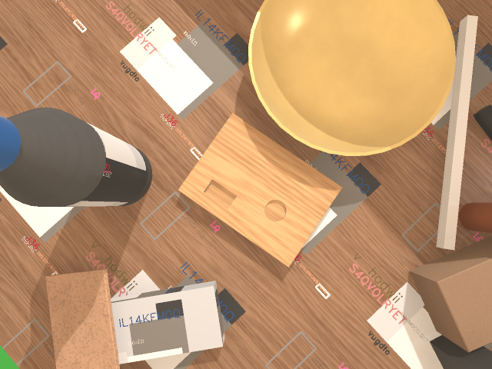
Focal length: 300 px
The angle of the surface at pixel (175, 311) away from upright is 90 deg.
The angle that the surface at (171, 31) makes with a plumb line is 90 deg.
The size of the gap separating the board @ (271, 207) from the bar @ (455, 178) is 0.11 m.
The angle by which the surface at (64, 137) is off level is 61 deg.
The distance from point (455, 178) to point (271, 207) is 0.18 m.
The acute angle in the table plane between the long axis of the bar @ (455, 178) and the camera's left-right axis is 82 deg.
